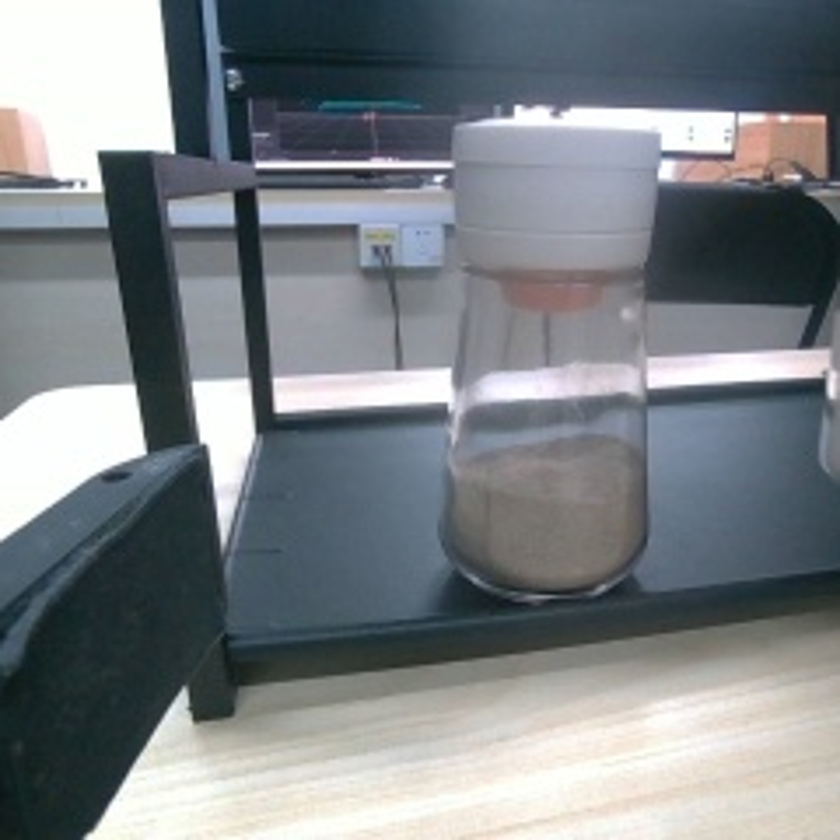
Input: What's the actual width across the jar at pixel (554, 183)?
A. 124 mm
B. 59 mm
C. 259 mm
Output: B.
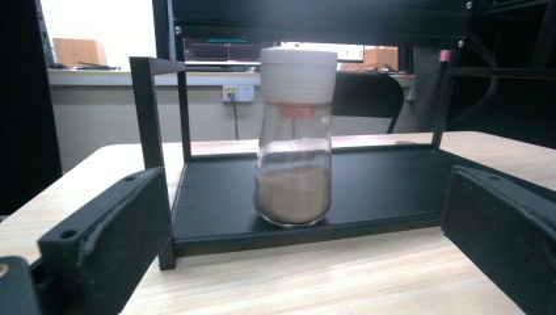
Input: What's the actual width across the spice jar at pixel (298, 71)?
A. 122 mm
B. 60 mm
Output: B.
